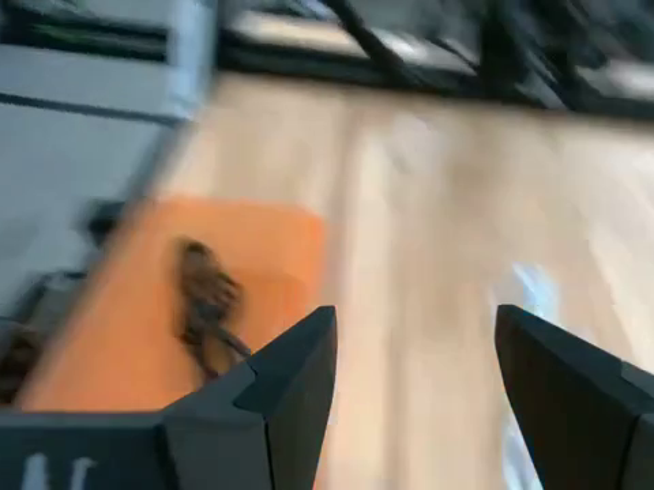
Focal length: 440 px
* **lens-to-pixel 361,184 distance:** 42.7 centimeters
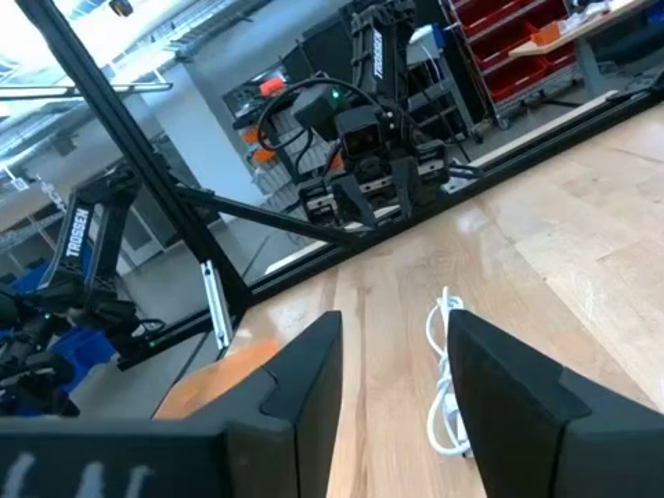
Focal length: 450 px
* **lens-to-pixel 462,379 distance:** 9.3 centimeters
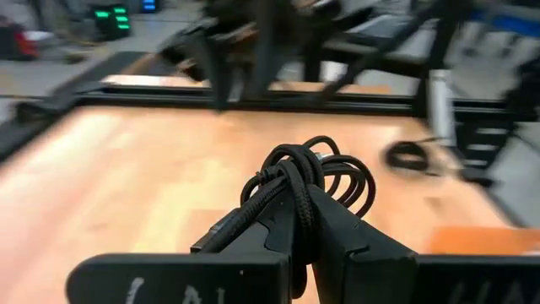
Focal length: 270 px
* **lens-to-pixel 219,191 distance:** 37.9 centimeters
